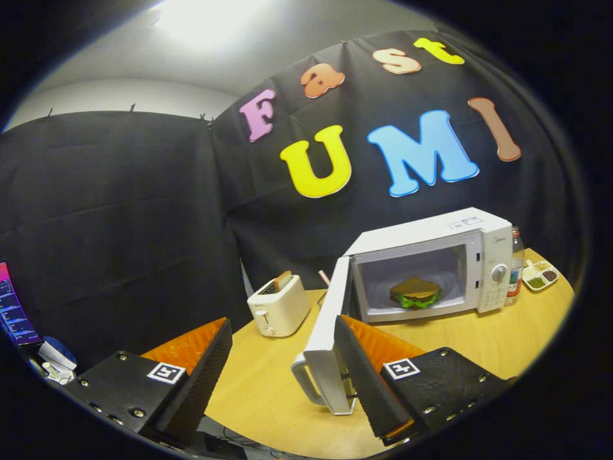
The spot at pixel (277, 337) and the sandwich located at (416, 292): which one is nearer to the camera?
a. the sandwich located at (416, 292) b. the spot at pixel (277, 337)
a.
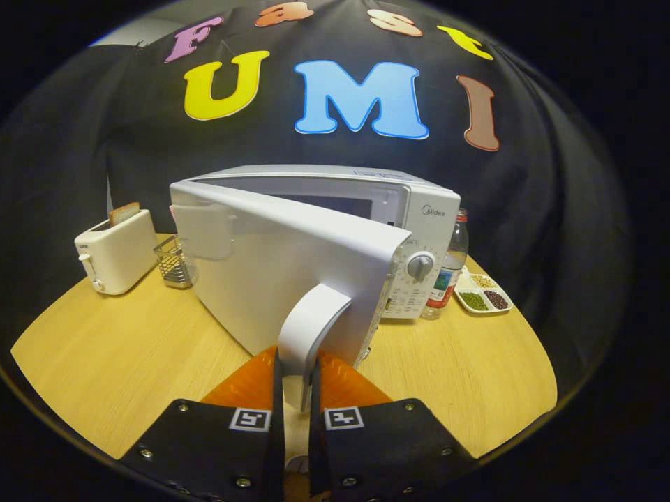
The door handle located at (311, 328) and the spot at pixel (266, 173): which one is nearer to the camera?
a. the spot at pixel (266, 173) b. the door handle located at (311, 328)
b.
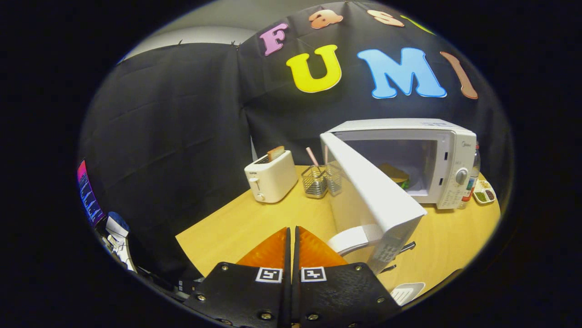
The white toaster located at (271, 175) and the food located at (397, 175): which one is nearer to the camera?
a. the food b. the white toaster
a.
